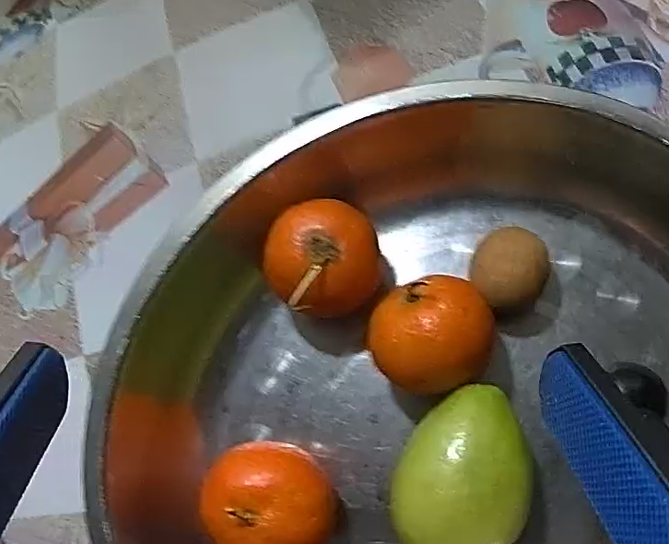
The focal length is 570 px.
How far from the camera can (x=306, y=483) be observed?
15.4 centimetres

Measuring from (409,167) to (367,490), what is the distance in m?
0.108

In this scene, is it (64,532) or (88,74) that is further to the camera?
(88,74)

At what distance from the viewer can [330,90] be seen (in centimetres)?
21.4

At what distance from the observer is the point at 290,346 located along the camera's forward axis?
0.193 m

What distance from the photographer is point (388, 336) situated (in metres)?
0.159

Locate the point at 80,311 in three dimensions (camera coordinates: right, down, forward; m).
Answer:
(-0.103, 0.018, 0.214)

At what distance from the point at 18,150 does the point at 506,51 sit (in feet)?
0.762

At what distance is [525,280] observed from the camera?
0.531ft

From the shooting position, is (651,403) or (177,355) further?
(177,355)

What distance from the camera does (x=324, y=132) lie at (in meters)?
0.176

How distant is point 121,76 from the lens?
0.794ft

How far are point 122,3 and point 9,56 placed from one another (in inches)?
3.07

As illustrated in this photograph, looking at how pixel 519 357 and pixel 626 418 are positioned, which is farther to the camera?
pixel 519 357

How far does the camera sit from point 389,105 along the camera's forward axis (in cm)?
17.4

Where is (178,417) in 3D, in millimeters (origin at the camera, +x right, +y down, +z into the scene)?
(-52, 50, 183)

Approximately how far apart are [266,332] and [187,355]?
29 mm

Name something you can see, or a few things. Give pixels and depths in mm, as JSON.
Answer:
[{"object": "green pear-shaped fruit", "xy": [460, 480], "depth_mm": 138}]
